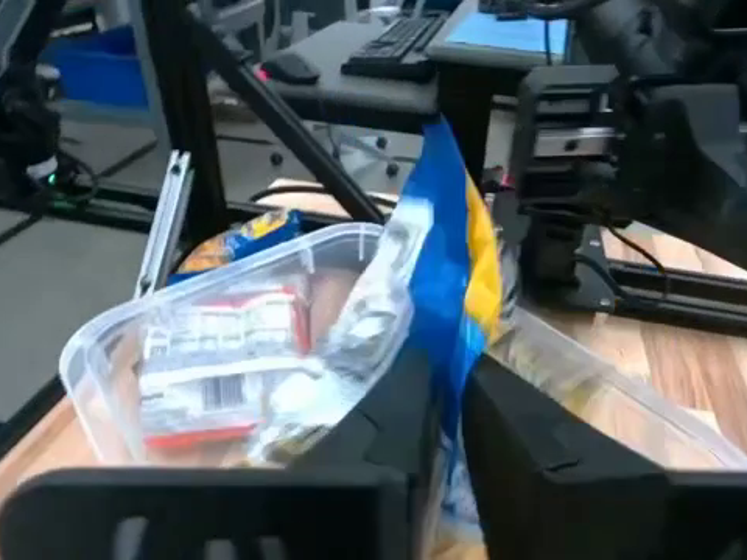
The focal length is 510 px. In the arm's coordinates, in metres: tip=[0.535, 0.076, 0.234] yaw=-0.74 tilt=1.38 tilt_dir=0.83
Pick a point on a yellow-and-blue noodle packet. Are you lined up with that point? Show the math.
Yellow-and-blue noodle packet: pixel (441, 265)
Spot straight below the gripper: (443, 368)
Offset right in the image ≈ -0.002 m
Offset up in the image ≈ 0.006 m
Image right, in the arm's axes = (cos(yaw), sin(yaw)) = (cos(-0.74), sin(-0.74)) = (0.738, -0.674)
Image up, in the arm's axes = (-sin(yaw), cos(yaw)) = (0.674, 0.738)
Move = offset right * image right + offset up * image up = -0.002 * (0.738, -0.674) + 0.006 * (0.674, 0.738) = (0.003, 0.006) m
Target = tip + move = (0.535, 0.076) + (0.003, 0.006) = (0.538, 0.082) m
Distance to move = sqrt(0.003^2 + 0.006^2) = 0.007 m
Lined up (within 0.02 m)? 0.007 < 0.02, so yes
